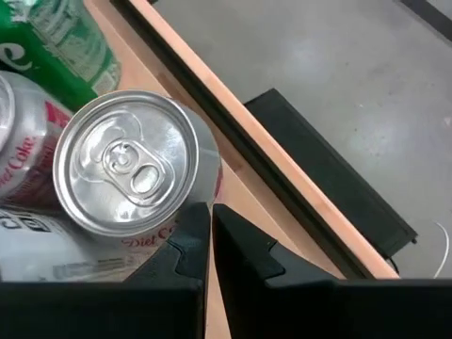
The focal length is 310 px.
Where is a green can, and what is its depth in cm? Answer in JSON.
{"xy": [42, 36], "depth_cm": 16.6}
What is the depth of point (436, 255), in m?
1.04
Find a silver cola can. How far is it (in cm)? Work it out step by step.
Location: (137, 169)
Edges: (70, 217), (197, 115)
Size in the image = sqrt((197 - 70)^2 + (217 - 115)^2) = 163 px
Real size ≈ 5.9 cm
Depth = focal length * real size / size in the image = 310 * 5.9 / 163 = 11.2 cm
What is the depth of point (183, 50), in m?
0.42
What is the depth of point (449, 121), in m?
1.14
